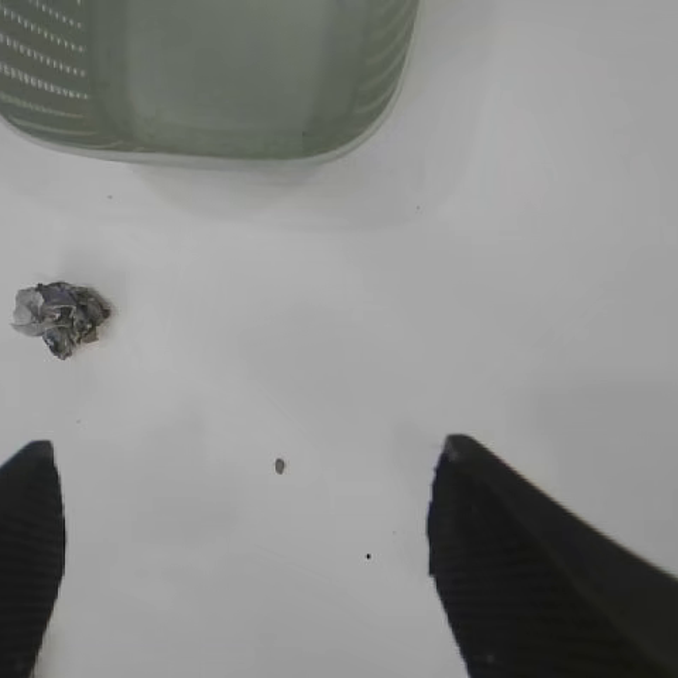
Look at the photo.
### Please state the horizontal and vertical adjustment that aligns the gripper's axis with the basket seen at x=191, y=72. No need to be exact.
0.02 m to the left, then 0.04 m up.

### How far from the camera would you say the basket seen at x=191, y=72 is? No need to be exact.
Approx. 0.32 m.

